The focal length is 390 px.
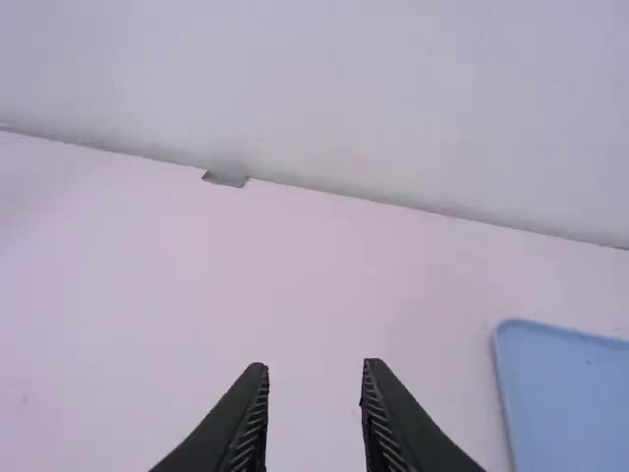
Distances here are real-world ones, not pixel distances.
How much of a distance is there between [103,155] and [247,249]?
314 mm

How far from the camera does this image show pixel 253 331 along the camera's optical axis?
37.1 cm

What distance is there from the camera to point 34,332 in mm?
347

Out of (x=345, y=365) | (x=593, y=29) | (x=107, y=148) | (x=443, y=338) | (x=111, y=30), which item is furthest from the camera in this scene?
(x=107, y=148)

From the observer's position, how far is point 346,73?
491 millimetres

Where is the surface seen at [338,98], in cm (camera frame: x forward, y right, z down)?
(51.3, 3.0, -18.9)

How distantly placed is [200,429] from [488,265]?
478 millimetres

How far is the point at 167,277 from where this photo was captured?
1.359 ft

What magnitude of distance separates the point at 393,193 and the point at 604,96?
27.7 cm

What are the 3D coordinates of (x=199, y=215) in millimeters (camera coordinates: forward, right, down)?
(502, -152, -32)

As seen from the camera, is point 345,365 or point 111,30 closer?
point 345,365

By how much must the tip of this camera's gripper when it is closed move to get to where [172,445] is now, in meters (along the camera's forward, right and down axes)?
(0.190, -0.108, 0.118)

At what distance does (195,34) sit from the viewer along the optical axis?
498 mm

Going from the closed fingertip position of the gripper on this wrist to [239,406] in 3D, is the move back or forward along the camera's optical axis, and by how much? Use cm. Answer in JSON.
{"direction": "back", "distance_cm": 2.6}

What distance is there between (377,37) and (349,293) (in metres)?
0.305

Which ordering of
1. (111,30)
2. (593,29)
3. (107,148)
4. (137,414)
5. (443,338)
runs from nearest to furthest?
(137,414), (443,338), (593,29), (111,30), (107,148)

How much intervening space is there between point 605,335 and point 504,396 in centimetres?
16.1

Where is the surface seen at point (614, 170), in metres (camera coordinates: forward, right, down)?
(0.497, 0.390, -0.091)

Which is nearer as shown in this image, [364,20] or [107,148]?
[364,20]

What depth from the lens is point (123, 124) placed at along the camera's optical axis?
60.3cm

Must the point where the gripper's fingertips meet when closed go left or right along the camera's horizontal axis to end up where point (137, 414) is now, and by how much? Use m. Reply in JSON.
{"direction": "left", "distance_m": 0.141}

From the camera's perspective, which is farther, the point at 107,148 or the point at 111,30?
the point at 107,148

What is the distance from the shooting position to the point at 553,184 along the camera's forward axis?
52.4cm

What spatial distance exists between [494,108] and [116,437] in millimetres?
526

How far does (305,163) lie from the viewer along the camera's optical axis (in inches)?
22.86

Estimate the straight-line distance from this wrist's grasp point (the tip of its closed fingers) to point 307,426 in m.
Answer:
0.240

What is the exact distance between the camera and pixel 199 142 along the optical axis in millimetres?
595
